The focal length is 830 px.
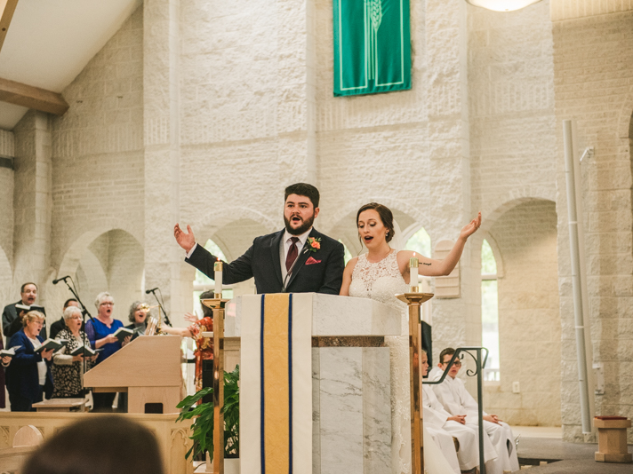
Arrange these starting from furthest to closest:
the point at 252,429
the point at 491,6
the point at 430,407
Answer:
the point at 491,6, the point at 430,407, the point at 252,429

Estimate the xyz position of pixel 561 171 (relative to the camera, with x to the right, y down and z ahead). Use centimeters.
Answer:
(287, -77, 979)

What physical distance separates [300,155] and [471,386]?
12.6 ft

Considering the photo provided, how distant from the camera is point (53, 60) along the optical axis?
12.5 m

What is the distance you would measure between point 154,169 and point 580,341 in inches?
256

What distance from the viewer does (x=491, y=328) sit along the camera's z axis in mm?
13775

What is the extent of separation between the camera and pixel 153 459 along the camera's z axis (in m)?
1.00

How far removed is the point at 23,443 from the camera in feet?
9.73

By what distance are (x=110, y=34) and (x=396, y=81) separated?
4670mm

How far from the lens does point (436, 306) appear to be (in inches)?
423

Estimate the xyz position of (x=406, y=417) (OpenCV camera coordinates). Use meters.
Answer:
(0.41, 0.82, 3.80)

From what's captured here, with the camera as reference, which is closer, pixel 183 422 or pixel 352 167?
pixel 183 422

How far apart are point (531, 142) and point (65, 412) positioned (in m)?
7.10

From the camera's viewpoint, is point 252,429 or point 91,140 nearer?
point 252,429

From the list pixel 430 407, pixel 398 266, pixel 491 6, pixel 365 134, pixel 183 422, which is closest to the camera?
pixel 398 266

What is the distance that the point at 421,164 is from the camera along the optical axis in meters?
11.1

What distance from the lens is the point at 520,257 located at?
1309 cm

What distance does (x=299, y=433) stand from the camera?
126 inches

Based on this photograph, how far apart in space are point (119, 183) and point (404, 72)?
4.73 meters

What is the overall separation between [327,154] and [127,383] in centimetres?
624

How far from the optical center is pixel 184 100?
40.4ft

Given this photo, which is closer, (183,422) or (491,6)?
(183,422)

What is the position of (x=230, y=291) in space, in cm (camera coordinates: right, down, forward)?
(-167, 106, 1617)
